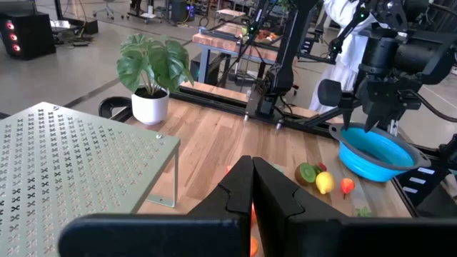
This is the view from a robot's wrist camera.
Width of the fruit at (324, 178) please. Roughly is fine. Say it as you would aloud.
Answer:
Forty millimetres.
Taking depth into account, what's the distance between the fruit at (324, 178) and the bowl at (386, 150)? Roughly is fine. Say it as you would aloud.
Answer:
Two hundred ninety millimetres.
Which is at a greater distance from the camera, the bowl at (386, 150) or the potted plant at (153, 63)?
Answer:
The bowl.
